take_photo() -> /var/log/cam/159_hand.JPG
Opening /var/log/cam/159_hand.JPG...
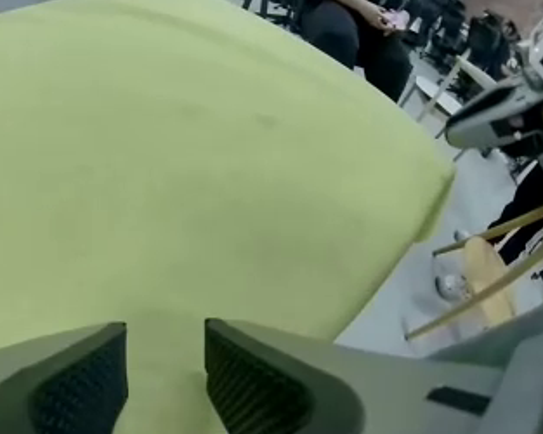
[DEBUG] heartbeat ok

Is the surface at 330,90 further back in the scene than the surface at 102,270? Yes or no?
yes
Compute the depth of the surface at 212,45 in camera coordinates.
23.2 centimetres
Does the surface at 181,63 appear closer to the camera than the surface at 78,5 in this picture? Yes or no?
yes
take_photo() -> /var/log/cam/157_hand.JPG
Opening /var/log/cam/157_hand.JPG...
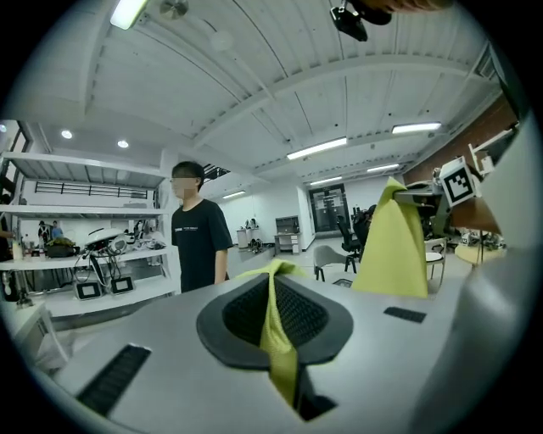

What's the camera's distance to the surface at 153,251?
96.7 centimetres
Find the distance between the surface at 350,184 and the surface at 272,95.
519.4 centimetres
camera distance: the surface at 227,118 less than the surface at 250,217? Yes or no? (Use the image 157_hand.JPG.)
yes
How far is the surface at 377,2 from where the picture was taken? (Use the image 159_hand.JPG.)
109.5 centimetres
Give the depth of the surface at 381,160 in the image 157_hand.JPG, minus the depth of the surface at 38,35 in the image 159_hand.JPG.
332.4 centimetres
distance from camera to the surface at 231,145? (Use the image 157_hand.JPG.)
240.5 centimetres
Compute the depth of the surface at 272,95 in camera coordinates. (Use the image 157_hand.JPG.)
118.8 centimetres
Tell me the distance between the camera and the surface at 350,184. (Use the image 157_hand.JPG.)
498.4 centimetres
